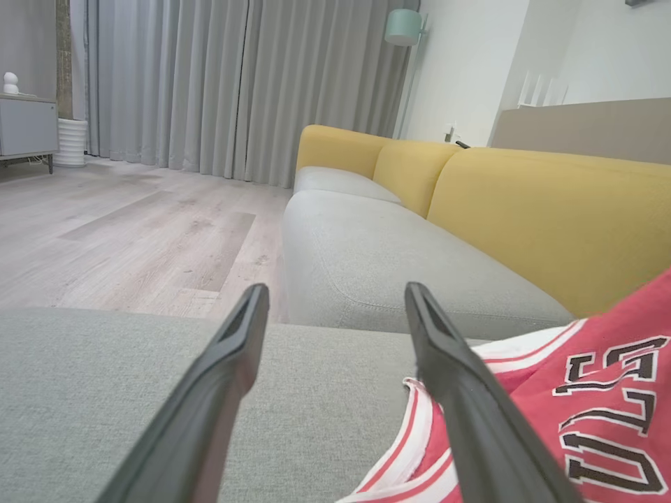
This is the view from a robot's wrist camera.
1. Need depth of the spot at pixel (326, 112) from the camera. In meters, please.
The depth of the spot at pixel (326, 112) is 3.43 m.
2. Need depth of the spot at pixel (213, 27) from the camera. In meters, please.
The depth of the spot at pixel (213, 27) is 3.08 m.
3. Need depth of the spot at pixel (413, 91) from the camera. In meters, please.
The depth of the spot at pixel (413, 91) is 3.11 m.
